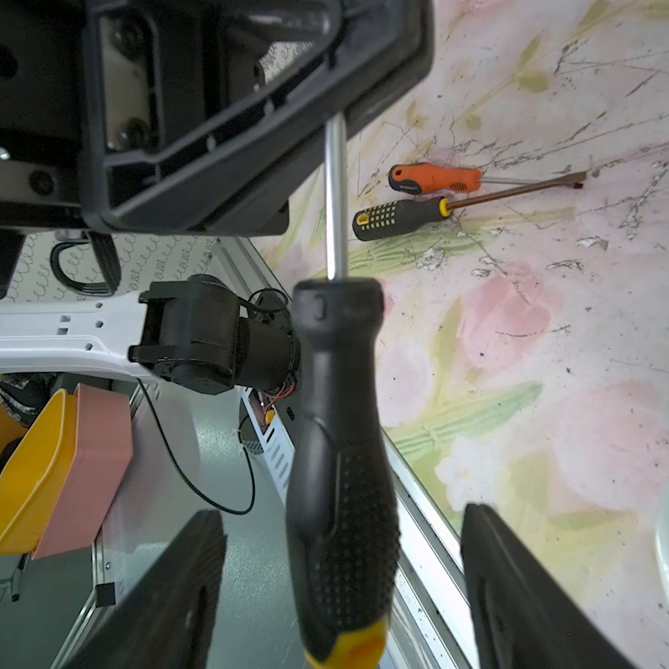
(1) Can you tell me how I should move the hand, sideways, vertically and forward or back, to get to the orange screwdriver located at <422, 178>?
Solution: Right: 6.8 cm, up: 1.7 cm, forward: 28.2 cm.
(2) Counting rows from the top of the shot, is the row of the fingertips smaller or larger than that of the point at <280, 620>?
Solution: Smaller.
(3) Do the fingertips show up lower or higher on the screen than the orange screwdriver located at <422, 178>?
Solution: Lower.
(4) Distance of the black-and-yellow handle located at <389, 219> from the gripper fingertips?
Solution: ~28.3 cm.
